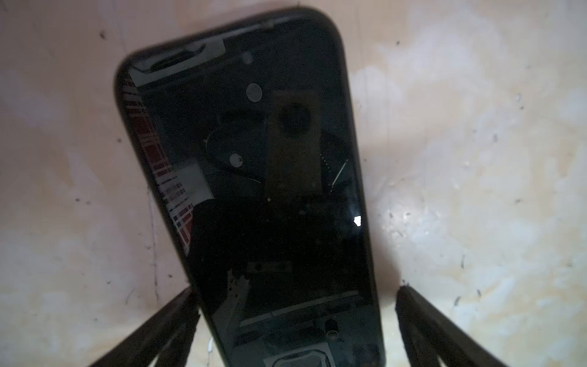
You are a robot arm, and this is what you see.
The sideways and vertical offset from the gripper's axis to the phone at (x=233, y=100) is 2.3 centimetres left and 7.8 centimetres up.
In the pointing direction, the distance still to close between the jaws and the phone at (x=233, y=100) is 2.0 centimetres.
